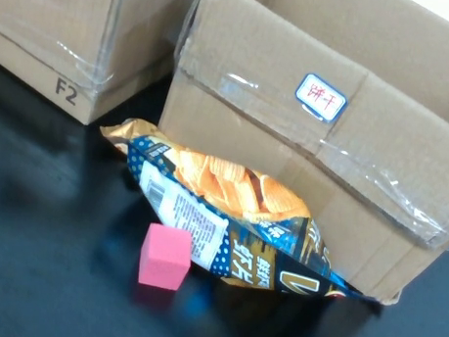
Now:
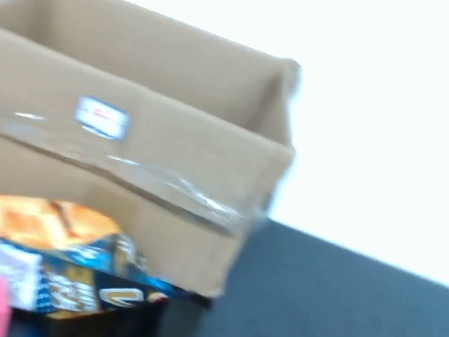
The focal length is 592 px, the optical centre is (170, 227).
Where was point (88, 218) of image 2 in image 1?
[280, 196]
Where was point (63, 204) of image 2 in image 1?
[259, 175]
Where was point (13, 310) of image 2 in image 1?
[192, 264]
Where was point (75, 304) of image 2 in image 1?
[250, 276]
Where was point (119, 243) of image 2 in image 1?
[309, 230]
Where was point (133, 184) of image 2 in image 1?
[334, 171]
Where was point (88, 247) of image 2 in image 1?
[276, 225]
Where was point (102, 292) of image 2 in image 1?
[281, 274]
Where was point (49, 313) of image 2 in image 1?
[223, 277]
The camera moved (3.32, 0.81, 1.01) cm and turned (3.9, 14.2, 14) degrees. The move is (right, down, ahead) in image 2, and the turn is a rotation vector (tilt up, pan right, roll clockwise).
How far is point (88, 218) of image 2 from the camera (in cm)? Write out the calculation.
Match in image 1: (280, 196)
Lens distortion: small
Corrected for the turn = (280, 196) rotated by (-3.9, -14.2, -14) degrees = (128, 229)
Disparity in x = 128 − 88 = 40 px
Pixels from centre = 128 − 170 = -42 px
Depth = (focal length × move right − pixels from centre × move ahead) ÷ disparity = (592 × 3.32 − (-42) × 1.01) ÷ 40 = (1965.44 − (-42.42)) ÷ 40 = 2007.86 ÷ 40 = 50.2 cm
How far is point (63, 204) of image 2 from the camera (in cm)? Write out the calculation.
Match in image 1: (259, 175)
Lens distortion: small
Corrected for the turn = (259, 175) rotated by (-3.9, -14.2, -14) degrees = (103, 213)
Disparity in x = 103 − 63 = 40 px
Pixels from centre = 103 − 170 = -67 px
Depth = (focal length × move right − pixels from centre × move ahead) ÷ disparity = (592 × 3.32 − (-67) × 1.01) ÷ 40 = (1965.44 − (-67.67)) ÷ 40 = 2033.11 ÷ 40 = 50.8 cm
